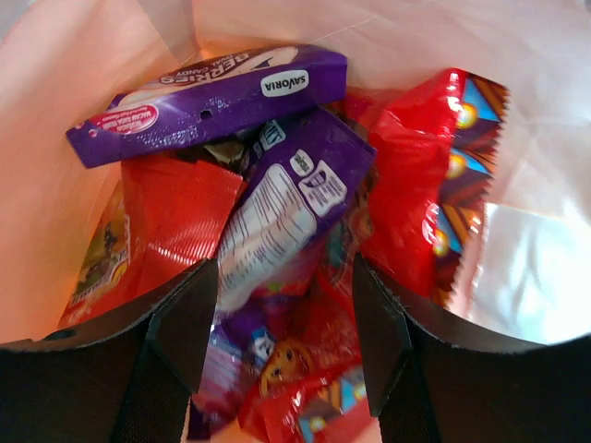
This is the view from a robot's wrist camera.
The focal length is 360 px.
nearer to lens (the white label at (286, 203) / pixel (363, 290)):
pixel (363, 290)
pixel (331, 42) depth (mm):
176
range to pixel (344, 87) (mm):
181
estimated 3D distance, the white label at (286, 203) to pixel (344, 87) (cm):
7.2
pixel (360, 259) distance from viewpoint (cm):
13.2
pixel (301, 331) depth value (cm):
17.5
